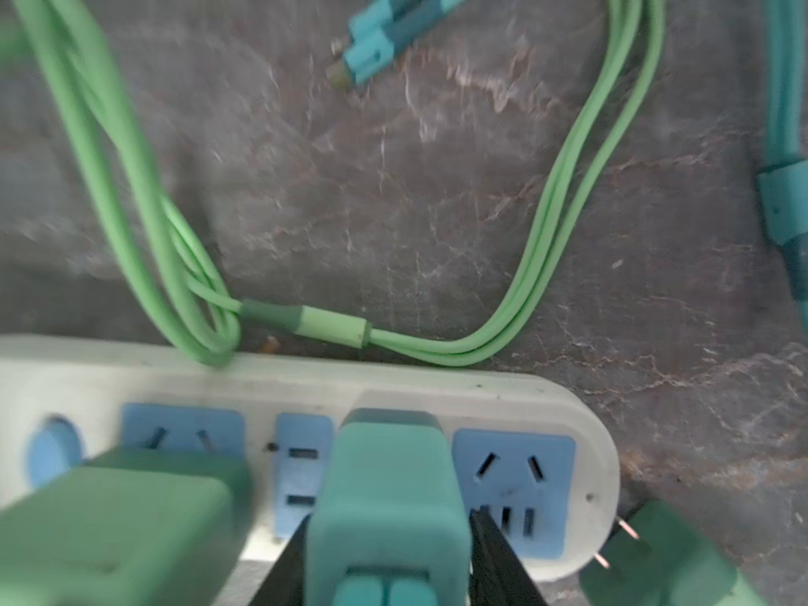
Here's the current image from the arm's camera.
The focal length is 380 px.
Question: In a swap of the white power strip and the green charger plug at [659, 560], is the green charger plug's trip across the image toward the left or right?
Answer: left

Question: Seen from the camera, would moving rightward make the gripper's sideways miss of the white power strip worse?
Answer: yes

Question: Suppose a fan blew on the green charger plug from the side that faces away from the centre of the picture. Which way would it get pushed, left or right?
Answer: left

